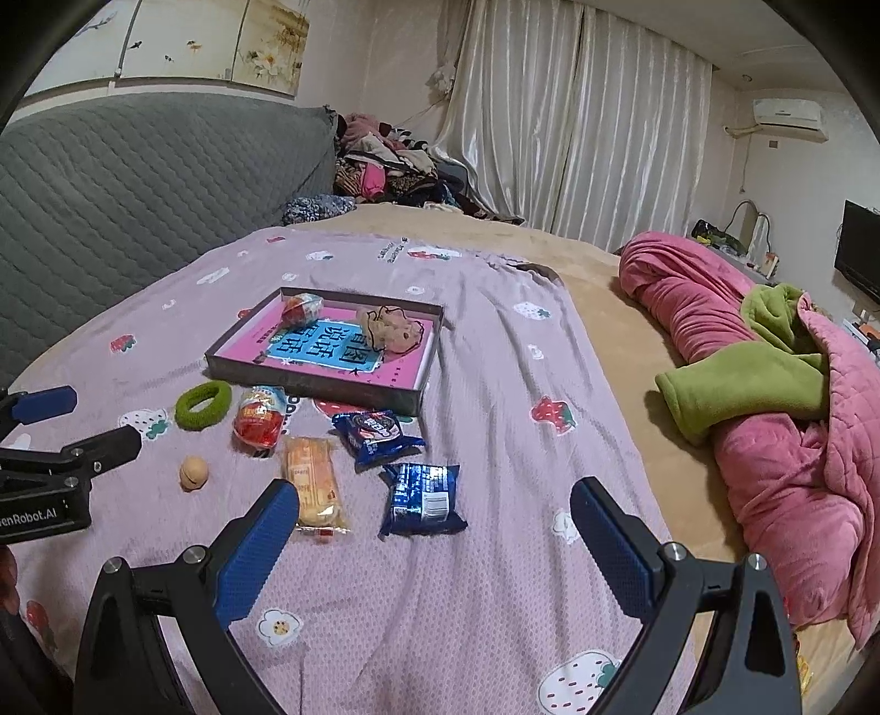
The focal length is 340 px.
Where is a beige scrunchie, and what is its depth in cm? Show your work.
Position in the image: (392, 328)
Endpoints: (358, 310), (415, 348)
Size in pixels = √((415 - 358)² + (348 - 310)²) = 69 px
Actual size ≈ 9.9 cm
Depth = focal length × actual size / size in pixels = 340 × 9.9 / 69 = 48.8 cm
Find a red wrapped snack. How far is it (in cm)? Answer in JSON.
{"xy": [301, 308], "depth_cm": 48.2}
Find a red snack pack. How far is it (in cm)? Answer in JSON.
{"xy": [259, 422], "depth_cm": 29.3}
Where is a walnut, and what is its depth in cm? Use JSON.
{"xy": [194, 471], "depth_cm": 24.8}
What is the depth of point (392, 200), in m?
1.753
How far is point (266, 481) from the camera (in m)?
0.273
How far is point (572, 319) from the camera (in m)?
0.638
